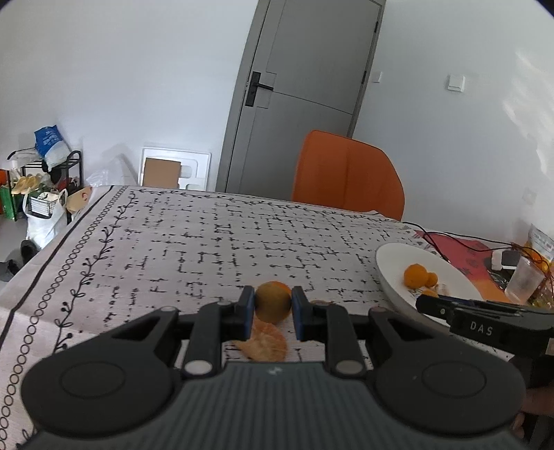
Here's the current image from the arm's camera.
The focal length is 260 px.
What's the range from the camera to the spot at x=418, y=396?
0.04 metres

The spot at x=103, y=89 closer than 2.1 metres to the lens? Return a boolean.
true

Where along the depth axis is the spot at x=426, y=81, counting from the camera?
1.04 metres

